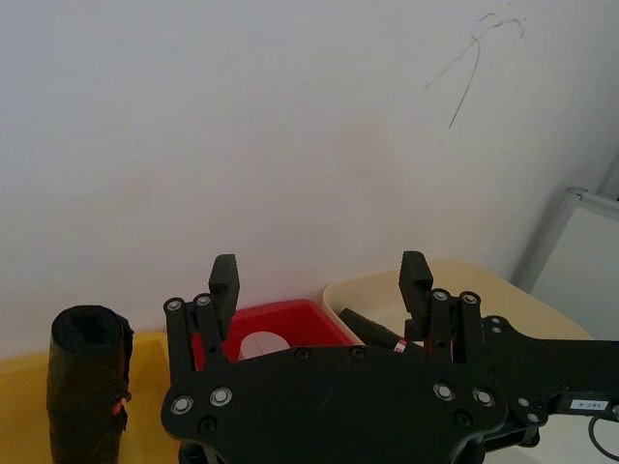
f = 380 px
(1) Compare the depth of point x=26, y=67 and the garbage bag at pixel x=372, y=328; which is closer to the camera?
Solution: The nearer one is point x=26, y=67.
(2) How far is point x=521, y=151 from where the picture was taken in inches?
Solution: Its depth is about 25.9 inches.
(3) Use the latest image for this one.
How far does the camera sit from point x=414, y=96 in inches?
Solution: The depth is 17.8 inches.
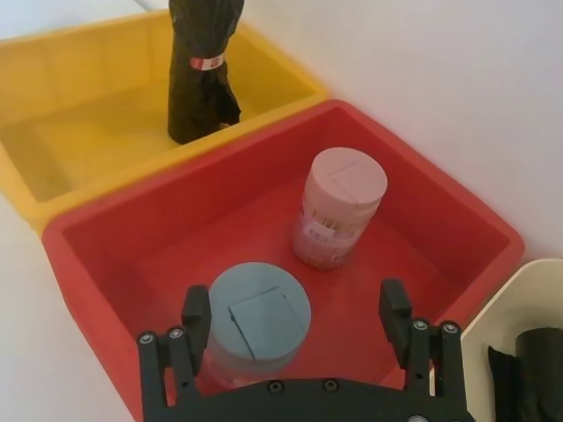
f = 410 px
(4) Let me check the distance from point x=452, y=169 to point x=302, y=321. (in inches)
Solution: It's about 7.1 inches.
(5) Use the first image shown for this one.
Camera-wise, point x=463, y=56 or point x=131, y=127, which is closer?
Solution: Pretty sure it's point x=131, y=127.
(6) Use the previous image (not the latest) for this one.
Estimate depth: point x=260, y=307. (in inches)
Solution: It's roughly 17.9 inches from the lens.
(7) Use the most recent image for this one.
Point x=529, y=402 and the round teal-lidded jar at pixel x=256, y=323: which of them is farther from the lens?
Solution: point x=529, y=402
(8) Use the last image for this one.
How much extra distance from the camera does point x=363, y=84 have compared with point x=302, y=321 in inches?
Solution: About 5.4 inches.
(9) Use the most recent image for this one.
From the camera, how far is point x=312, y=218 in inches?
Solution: I'd say 10.4 inches.
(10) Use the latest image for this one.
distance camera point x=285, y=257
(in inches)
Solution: About 11.9 inches from the camera.
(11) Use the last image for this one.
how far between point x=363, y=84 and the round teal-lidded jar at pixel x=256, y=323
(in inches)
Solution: Roughly 8.7 inches in a straight line.
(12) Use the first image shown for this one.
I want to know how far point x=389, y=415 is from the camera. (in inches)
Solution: I'd say 3.8 inches.
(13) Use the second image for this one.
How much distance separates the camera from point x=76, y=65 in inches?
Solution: Close to 13.3 inches.
